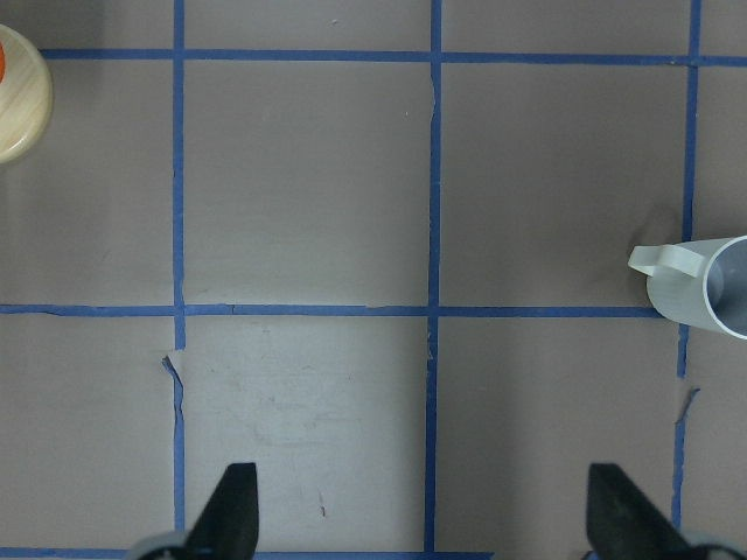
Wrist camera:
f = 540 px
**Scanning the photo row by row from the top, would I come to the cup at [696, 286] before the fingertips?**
Yes.

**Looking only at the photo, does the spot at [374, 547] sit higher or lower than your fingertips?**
Lower.

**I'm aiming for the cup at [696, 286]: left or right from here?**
Right.

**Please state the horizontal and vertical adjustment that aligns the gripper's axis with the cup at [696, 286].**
Right by 23.7 cm, up by 2.4 cm.

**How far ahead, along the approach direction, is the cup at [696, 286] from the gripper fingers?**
27.2 cm.

